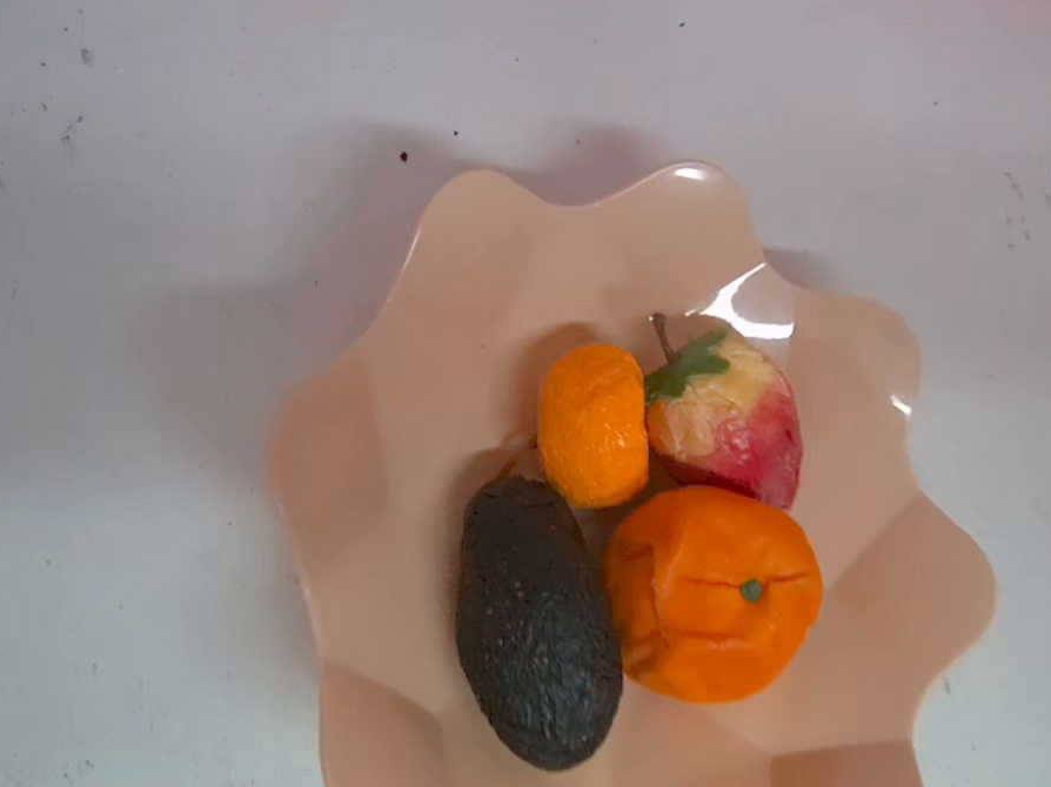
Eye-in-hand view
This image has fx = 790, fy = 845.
Input: Moving the dark avocado toward the small orange seen at <709, 563>: is that a move to the left or to the right in this view?
A) right
B) left
Output: A
Input: Is the 10 cm finger gap too small to fit the dark avocado?
A) No
B) Yes
Output: A
